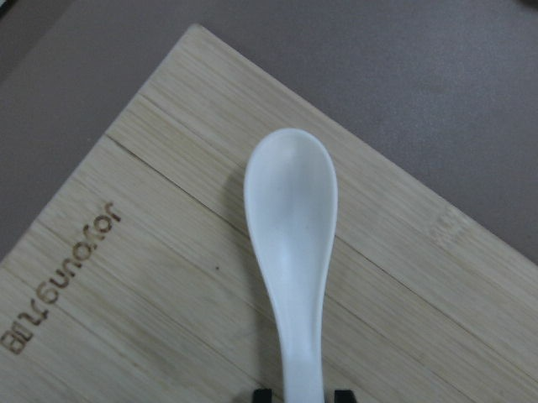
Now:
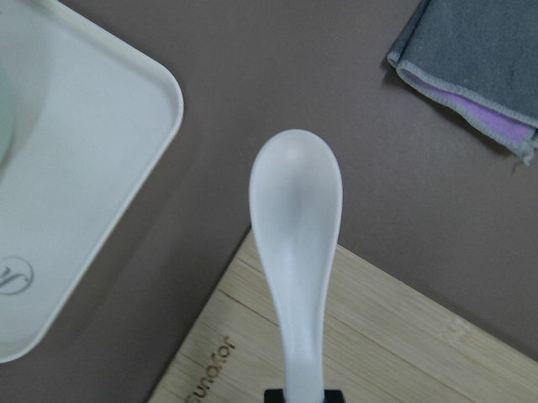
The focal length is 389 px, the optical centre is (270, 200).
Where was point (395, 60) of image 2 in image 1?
out of view
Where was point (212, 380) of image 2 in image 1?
[80, 264]
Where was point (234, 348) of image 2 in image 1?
[120, 220]
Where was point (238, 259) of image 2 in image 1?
[141, 95]
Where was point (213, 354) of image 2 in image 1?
[86, 227]
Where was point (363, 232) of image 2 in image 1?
[329, 82]
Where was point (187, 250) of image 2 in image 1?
[68, 78]
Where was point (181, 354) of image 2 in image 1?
[38, 223]
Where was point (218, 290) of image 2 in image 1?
[107, 136]
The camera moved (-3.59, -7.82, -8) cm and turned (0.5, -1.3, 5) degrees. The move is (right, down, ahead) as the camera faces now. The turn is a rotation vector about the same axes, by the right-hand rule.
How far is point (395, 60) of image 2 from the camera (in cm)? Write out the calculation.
In image 1: out of view, so can't triangulate
Estimated depth ~ 27.0 cm
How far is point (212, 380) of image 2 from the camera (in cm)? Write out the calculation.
In image 1: (80, 264)
Lens distortion: small
Without the rotation = (80, 264) rotated by (-0.5, 1.3, -5) degrees = (97, 283)
Disparity in x = 97 - 212 = -115 px
Pixels from centre = 97 - 270 = -173 px
Depth = (focal length * move right - pixels from centre * move ahead) / disparity = (389 * (-3.59) - (-173) * (-8)) / (-115) = (-1396.51 - 1384) / (-115) = -2780.51 / (-115) = 24.2 cm
